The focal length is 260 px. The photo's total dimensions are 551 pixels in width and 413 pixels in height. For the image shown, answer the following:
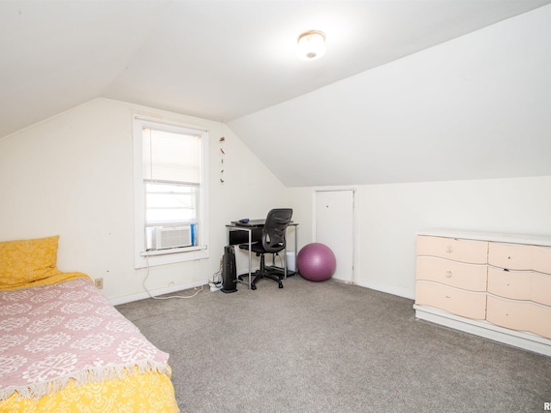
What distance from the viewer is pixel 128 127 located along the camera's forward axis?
3013 millimetres

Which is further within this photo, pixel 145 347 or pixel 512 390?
pixel 512 390

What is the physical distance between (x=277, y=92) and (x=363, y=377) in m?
2.64

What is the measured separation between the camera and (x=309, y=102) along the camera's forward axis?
9.61 feet

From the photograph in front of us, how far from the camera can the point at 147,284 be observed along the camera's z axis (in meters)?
3.18

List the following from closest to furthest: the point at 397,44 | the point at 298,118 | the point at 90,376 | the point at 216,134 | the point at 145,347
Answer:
the point at 90,376 < the point at 145,347 < the point at 397,44 < the point at 298,118 < the point at 216,134

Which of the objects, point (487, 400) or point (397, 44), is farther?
point (397, 44)

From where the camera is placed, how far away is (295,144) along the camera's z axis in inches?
143

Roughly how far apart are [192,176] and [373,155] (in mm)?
2324

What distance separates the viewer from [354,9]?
1.57 m

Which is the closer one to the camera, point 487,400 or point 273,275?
point 487,400

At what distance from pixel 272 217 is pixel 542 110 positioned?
261 centimetres

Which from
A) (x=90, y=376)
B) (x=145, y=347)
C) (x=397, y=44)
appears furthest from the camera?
(x=397, y=44)

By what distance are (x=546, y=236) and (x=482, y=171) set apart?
0.74 meters

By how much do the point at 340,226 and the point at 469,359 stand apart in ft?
7.10

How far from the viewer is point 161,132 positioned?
130 inches

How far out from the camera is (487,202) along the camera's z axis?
274 centimetres

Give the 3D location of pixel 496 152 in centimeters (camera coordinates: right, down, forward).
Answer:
(198, -49, 247)

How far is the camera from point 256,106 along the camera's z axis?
3.25 metres

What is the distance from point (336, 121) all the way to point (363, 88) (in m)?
0.53

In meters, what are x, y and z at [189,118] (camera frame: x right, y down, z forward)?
(-1.16, -1.18, 3.51)

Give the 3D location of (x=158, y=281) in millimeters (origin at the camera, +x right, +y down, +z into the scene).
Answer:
(-1475, 946, 3261)

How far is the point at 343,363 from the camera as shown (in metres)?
1.99
